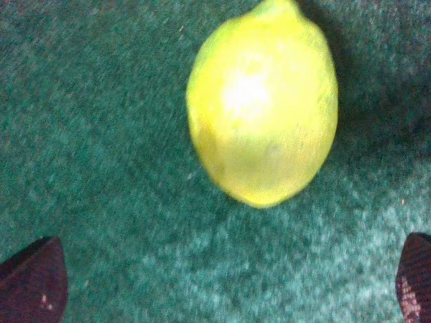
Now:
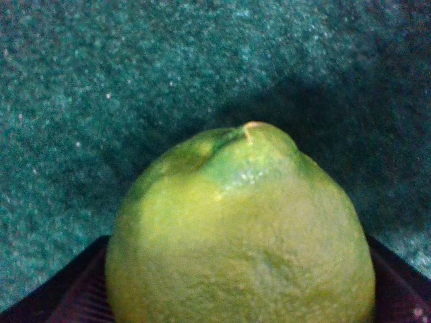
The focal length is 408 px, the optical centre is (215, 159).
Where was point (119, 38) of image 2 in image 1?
out of view
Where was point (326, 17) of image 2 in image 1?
out of view
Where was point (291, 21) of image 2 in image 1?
out of view
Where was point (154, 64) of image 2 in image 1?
out of view
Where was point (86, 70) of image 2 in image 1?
out of view
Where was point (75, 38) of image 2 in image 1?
out of view
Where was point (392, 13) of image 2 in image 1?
out of view
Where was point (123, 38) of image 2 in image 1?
out of view
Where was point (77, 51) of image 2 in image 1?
out of view
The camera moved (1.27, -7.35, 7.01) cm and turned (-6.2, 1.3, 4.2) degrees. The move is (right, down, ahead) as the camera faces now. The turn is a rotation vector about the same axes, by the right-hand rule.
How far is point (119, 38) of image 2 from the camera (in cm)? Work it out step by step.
Same point in image 1: out of view, so can't triangulate
Depth: about 10.7 cm
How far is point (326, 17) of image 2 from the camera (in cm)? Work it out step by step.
Same point in image 1: out of view, so can't triangulate
Depth: about 10.6 cm
